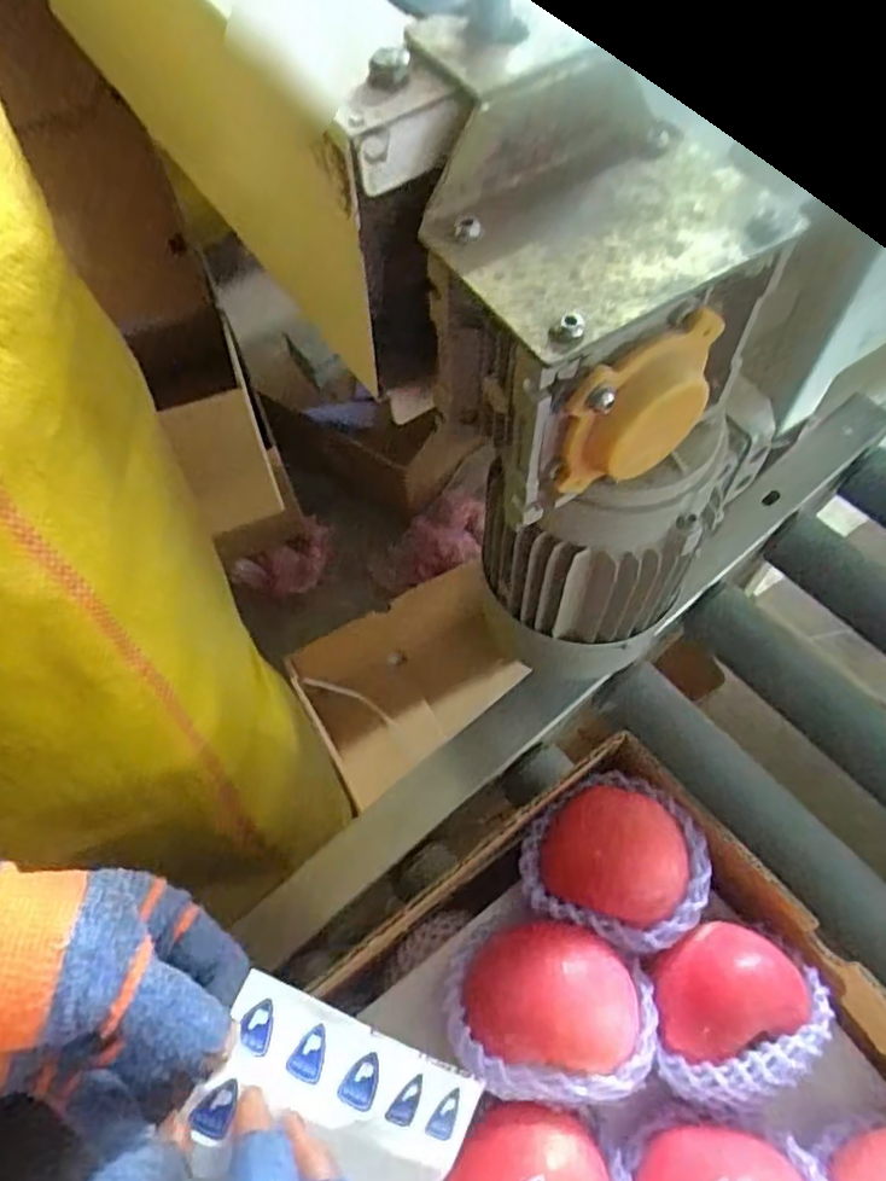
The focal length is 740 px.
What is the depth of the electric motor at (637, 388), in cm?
35.5
